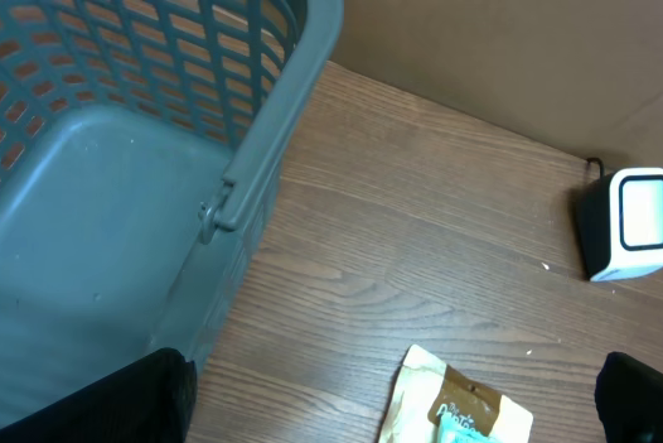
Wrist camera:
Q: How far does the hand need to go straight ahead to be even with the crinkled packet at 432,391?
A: 23.0cm
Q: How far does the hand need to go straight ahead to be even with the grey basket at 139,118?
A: 35.9cm
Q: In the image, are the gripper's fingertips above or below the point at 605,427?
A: Above
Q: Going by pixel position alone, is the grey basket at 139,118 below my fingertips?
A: Nope
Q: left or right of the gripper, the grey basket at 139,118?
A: Left
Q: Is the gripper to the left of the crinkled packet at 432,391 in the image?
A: Yep
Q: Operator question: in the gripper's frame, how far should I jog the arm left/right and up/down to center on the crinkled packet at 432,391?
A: 4.7cm to the right; 26.0cm down
